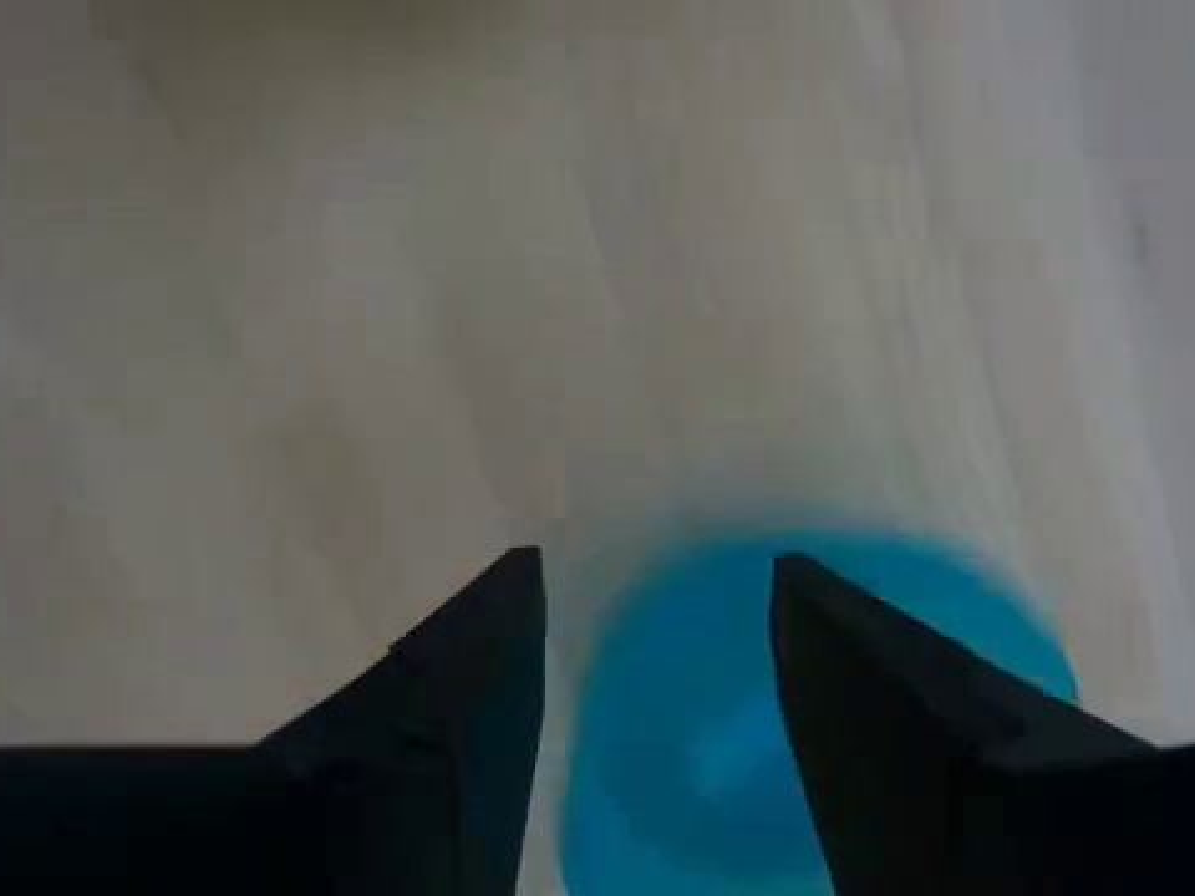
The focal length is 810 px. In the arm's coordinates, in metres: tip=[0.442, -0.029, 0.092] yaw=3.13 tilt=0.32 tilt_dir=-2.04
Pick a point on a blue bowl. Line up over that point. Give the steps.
Blue bowl: at (683, 817)
Spot straight below the gripper: (554, 495)
Error right in the picture ≈ 0.035 m
Error up in the picture ≈ -0.090 m
Picture right, in the arm's axes = (cos(yaw), sin(yaw)) = (cos(3.13), sin(3.13)) = (-1.000, 0.012)
Picture up, in the arm's axes = (-sin(yaw), cos(yaw)) = (-0.012, -1.000)
Move = error right · picture right + error up · picture up = 0.035 · (-1.000, 0.012) + (-0.090) · (-0.012, -1.000) = (-0.034, 0.090) m
New position = tip + move = (0.442, -0.029) + (-0.034, 0.090) = (0.408, 0.061) m
Distance to move = √((-0.034)² + 0.090²) = 0.096 m
Lined up to begin with (within 0.02 m)? 0.096 ≥ 0.02, so no
